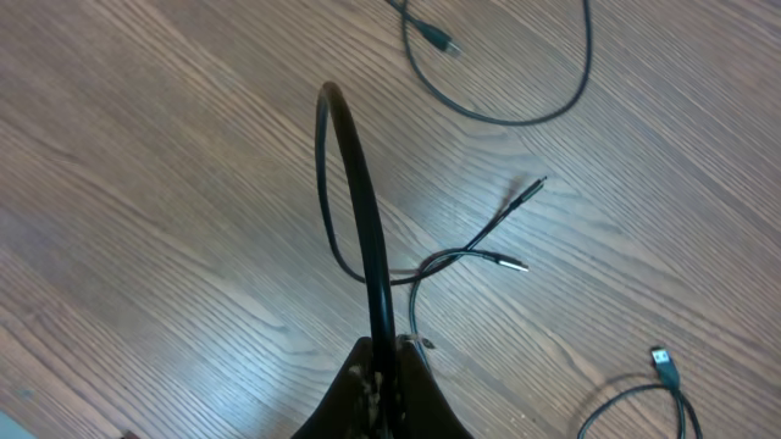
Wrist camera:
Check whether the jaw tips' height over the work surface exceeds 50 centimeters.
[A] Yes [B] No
B
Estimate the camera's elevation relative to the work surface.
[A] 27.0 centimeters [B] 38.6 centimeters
B
